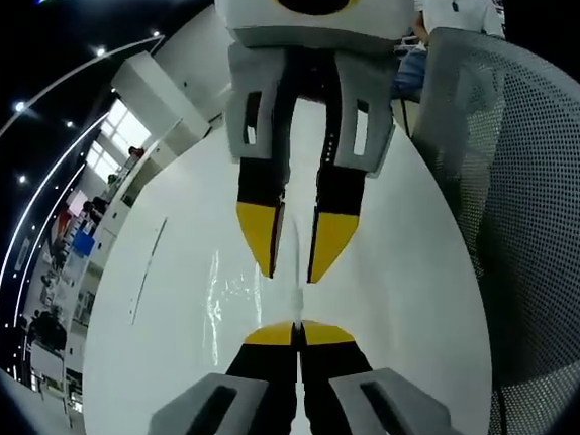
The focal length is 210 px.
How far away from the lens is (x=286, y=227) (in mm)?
278

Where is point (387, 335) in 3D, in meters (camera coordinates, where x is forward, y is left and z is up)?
(0.146, -0.082, -0.099)

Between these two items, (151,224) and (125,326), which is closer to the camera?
(125,326)

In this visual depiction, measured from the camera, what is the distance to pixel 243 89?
0.09 m

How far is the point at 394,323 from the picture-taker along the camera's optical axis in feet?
0.49

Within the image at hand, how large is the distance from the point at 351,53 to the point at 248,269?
0.835 feet

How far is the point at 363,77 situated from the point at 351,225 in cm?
7.5

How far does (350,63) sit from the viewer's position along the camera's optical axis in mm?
77

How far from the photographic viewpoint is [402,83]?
2.110ft

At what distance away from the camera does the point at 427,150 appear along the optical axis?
0.730 feet

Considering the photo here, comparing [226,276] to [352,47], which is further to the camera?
[226,276]

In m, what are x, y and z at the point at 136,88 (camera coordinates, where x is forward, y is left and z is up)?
(2.849, 3.069, 2.601)

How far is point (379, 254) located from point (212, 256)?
0.25m

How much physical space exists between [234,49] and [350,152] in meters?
0.08

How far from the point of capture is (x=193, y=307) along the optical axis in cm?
27.8

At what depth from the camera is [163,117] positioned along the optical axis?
345.7cm

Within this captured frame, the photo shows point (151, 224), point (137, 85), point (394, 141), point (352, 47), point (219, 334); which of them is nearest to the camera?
point (352, 47)

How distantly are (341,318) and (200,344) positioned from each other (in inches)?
7.56

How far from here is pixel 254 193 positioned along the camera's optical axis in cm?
11.2

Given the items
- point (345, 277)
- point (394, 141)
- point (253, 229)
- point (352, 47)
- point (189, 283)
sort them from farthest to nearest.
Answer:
point (189, 283)
point (394, 141)
point (345, 277)
point (253, 229)
point (352, 47)

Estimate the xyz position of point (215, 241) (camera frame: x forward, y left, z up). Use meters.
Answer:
(0.340, 0.124, -0.040)

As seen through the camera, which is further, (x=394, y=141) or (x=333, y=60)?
(x=394, y=141)

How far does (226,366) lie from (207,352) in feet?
0.13
